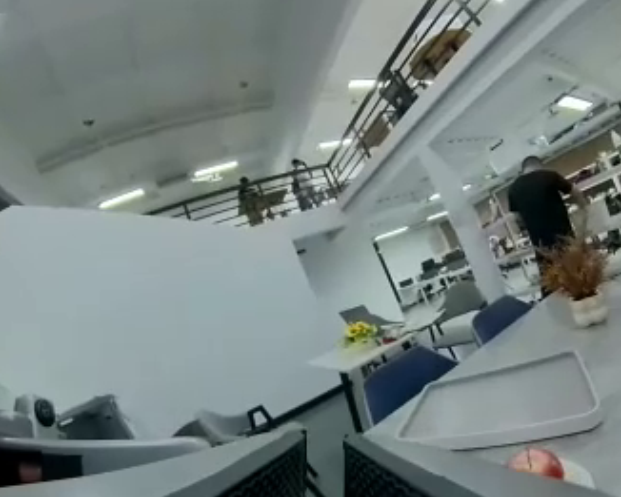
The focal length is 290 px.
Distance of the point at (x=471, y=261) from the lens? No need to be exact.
3.18 metres
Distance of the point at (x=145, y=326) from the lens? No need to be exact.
2.57 metres
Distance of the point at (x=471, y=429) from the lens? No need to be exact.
0.43 metres
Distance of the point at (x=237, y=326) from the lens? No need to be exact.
2.96 metres
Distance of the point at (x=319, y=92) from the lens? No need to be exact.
4.97 metres
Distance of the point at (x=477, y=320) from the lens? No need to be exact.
0.94 metres
